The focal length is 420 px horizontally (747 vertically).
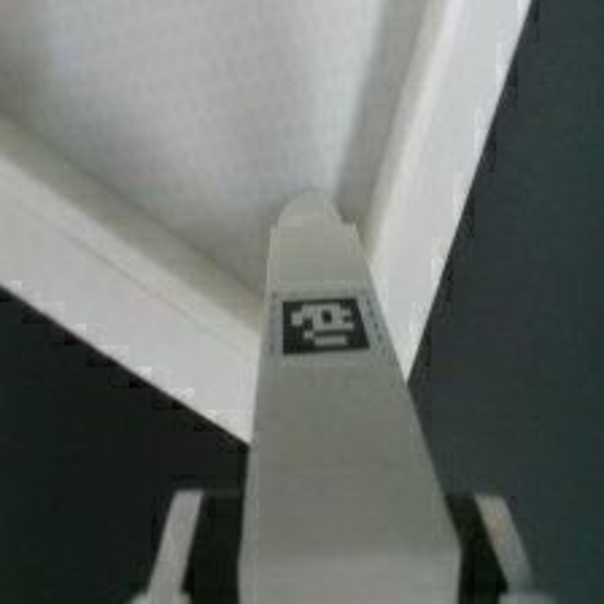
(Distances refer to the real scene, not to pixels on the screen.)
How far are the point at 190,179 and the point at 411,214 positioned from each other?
89 millimetres

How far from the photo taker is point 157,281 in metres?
0.160

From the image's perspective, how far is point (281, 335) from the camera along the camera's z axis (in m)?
0.093

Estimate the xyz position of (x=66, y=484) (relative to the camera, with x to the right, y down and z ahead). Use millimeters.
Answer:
(-116, 51, 207)

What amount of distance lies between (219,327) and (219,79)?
0.181 feet

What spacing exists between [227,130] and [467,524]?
4.93 inches

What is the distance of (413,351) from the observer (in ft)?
0.550

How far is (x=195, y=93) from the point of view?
169 millimetres

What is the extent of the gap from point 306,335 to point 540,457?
17.3 cm

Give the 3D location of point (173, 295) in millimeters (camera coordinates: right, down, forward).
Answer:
(-50, 0, 162)

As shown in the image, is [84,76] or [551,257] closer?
[84,76]

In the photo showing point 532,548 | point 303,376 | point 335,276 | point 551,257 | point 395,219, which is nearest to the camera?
point 303,376

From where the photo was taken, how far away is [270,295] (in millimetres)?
106

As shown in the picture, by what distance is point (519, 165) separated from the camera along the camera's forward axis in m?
0.185

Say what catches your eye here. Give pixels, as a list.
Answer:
- leg (338, 446)

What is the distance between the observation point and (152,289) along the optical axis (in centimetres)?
16.0

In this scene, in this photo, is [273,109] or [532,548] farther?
[532,548]

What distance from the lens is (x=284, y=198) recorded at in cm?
17.8
